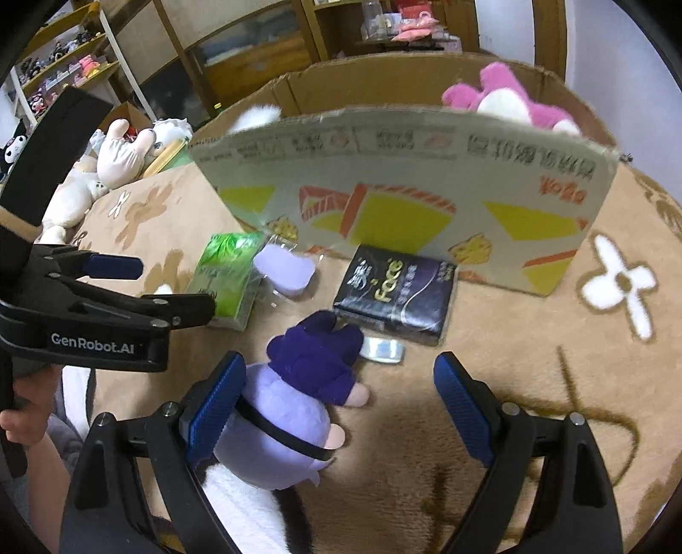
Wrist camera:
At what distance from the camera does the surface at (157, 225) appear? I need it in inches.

12.4 inches

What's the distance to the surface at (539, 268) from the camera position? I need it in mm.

117 millimeters

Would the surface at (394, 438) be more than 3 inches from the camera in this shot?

yes

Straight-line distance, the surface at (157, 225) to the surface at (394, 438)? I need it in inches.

15.5 inches

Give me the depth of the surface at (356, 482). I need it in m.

0.109 meters

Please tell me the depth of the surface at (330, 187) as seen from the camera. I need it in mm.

132 millimeters

